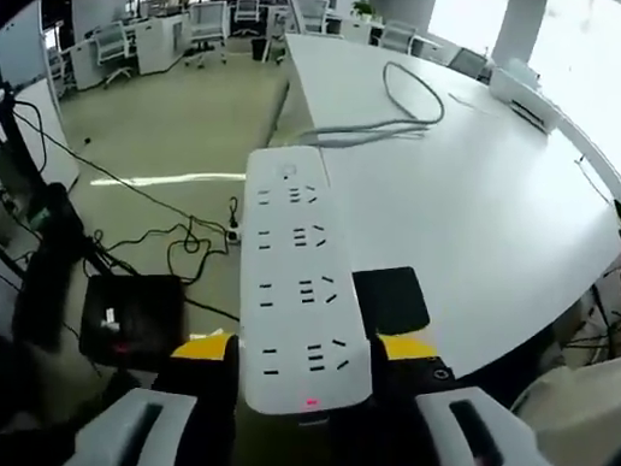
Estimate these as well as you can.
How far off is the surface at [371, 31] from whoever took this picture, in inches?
Maybe 92.6 inches.
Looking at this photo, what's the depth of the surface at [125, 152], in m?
1.320 metres from the camera.
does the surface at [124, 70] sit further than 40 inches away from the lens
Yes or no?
Yes.
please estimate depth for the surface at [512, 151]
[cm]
It's about 42.0 centimetres away.
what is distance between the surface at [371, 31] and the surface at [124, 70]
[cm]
Close to 330.0 centimetres.
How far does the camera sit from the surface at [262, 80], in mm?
Roughly 2291 millimetres.
